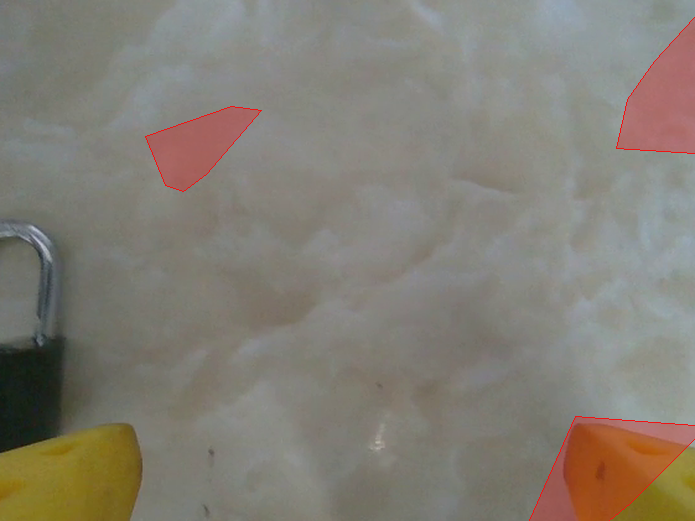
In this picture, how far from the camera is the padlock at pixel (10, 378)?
Around 0.106 metres.

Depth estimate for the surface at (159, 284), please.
Around 0.139 metres.

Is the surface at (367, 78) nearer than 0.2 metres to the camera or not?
Yes.

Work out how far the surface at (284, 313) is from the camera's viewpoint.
Around 0.144 metres.

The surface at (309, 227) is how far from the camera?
Around 0.147 metres.

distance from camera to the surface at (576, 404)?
Around 0.159 metres.

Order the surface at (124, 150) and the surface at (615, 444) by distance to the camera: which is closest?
The surface at (615, 444).

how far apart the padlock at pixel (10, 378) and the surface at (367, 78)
Around 0.125 metres.

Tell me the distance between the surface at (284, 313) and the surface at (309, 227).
Around 0.027 metres.

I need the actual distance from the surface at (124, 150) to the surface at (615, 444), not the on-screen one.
Around 0.138 metres.

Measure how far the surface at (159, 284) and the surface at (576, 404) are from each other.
Around 0.137 metres.

